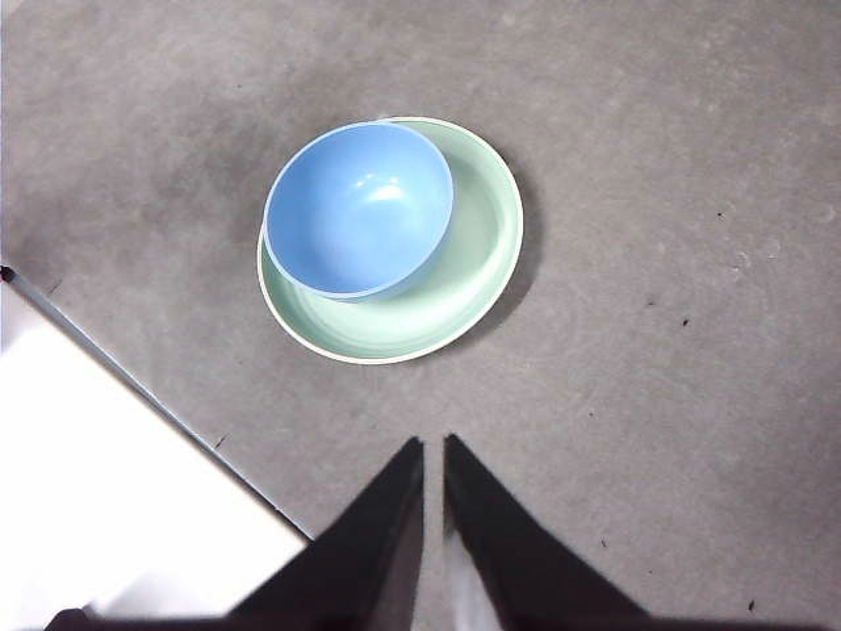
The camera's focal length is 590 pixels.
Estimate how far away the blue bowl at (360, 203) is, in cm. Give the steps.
Actual span ≈ 13.4 cm
Edge pixels: (321, 295), (396, 125)
Apparent span = √((396 − 321)² + (295 − 125)²) = 186 px
Distance = focal length × actual span / apparent span = 590 × 13.4 / 186 = 42.5 cm
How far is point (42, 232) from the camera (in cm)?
54.4
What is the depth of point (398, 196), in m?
0.455
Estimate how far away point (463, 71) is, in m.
0.505
